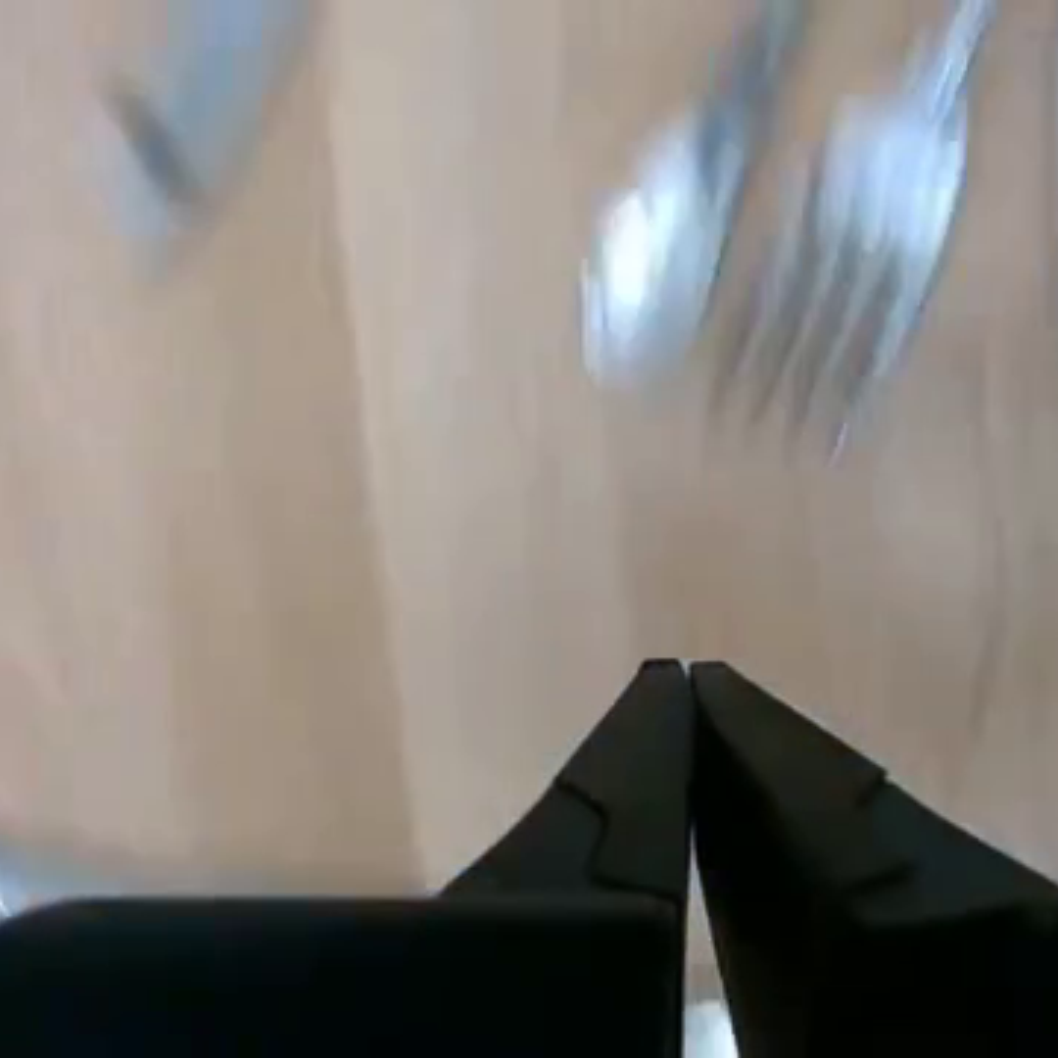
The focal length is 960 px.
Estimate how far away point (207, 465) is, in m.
0.19
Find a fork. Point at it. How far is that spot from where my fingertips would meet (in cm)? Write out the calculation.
Where the fingertips would meet: pixel (688, 696), depth: about 10.9 cm
Fork: pixel (847, 274), depth: about 17.8 cm
Forward = object depth - fingertip depth = 17.8 - 10.9 = 6.9 cm
Right of the fingertips: about 3.7 cm
Down from the fingertips: about -6.7 cm
Distance = sqrt(forward^2 + right^2 + down^2) = sqrt(6.9^2 + 3.7^2 + (-6.7)^2) = 10.3 cm
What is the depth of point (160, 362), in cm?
19.6
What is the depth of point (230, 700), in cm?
19.1
